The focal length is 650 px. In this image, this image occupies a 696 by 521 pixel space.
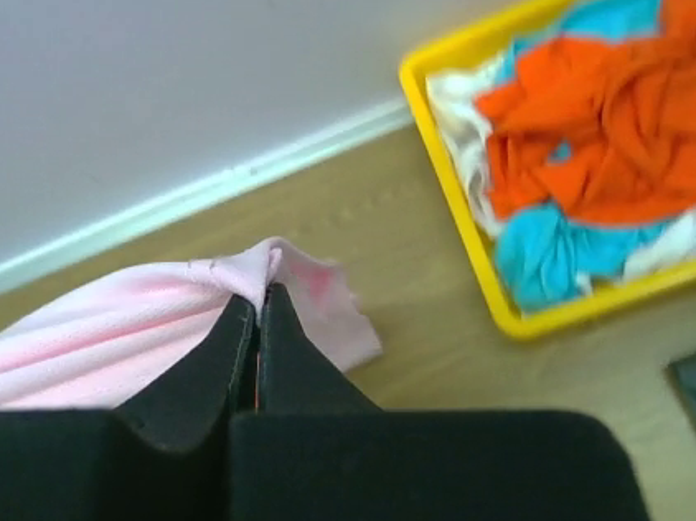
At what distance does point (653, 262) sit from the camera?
0.445 meters

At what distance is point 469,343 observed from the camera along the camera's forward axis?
51.7 centimetres

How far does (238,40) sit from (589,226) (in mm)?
292

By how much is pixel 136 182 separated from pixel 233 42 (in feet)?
0.678

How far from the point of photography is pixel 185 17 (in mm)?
442

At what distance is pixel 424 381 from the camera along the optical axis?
520 mm

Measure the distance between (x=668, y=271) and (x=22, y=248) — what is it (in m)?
0.613

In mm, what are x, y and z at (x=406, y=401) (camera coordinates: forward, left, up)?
(520, -44, -109)

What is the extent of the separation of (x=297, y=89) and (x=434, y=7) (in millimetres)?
133

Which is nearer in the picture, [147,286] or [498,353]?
[147,286]

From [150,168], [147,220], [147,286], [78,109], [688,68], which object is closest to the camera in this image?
[147,286]

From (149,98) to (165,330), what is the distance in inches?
15.42

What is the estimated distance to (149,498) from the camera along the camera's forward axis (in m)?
0.046

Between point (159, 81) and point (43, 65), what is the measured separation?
0.088 m

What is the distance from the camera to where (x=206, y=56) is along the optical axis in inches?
19.07

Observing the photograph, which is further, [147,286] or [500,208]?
[500,208]

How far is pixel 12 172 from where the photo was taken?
551 millimetres

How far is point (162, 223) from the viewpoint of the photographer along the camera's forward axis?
646 millimetres

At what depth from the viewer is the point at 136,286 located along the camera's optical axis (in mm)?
171

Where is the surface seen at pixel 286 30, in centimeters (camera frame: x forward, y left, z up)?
(48.3, 4.7, 17.6)

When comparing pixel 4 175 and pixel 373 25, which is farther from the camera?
pixel 4 175

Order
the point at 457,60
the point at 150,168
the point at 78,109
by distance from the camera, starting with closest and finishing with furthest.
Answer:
the point at 78,109, the point at 457,60, the point at 150,168

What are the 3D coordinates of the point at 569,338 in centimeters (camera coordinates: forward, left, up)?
(49.5, -16.1, -5.7)
